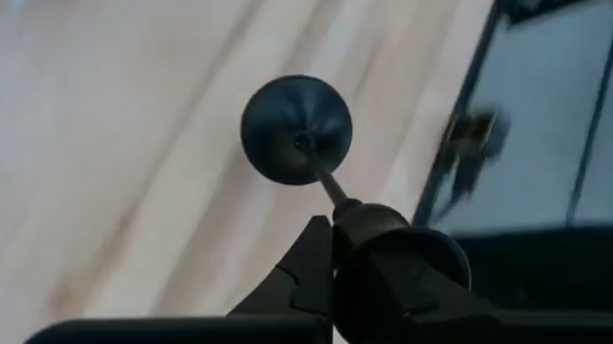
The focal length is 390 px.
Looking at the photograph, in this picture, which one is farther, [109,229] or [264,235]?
[264,235]

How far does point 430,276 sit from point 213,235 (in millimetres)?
235

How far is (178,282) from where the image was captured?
10.71 inches

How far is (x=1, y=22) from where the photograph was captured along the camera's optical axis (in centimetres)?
22.4

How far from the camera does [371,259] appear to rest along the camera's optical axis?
0.078 meters

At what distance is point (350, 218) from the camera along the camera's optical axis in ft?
0.329

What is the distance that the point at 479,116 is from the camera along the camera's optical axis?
1.247 feet

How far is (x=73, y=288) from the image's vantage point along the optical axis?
0.788ft

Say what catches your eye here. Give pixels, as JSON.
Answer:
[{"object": "black candle stick holder", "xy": [297, 131]}]

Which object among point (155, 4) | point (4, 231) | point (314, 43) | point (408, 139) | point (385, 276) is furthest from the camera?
point (408, 139)

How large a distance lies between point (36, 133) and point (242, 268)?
0.163 meters

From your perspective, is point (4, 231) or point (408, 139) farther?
point (408, 139)

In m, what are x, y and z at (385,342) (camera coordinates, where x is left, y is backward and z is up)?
(-0.014, -0.069, -0.030)

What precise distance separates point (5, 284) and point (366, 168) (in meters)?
0.273

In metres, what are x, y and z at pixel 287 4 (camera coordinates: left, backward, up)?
(0.016, -0.321, 0.139)

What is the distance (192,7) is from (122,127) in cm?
10.2

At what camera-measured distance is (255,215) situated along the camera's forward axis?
30.2 cm

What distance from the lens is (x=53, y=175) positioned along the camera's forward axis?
236 mm
